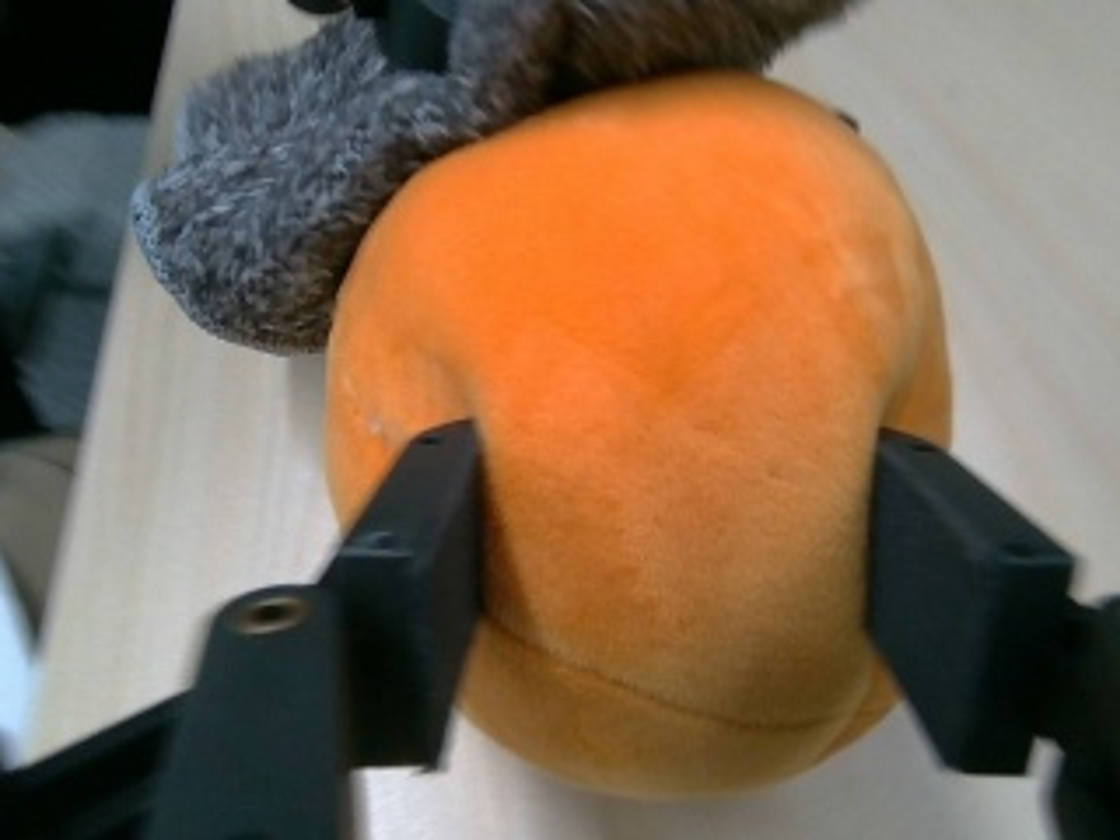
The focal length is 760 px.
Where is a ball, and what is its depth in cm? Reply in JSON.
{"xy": [656, 383], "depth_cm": 8.6}
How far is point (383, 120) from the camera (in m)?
0.131
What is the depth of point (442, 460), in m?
0.086
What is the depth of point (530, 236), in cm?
11.3
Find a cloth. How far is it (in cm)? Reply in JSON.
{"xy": [323, 159], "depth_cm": 14.0}
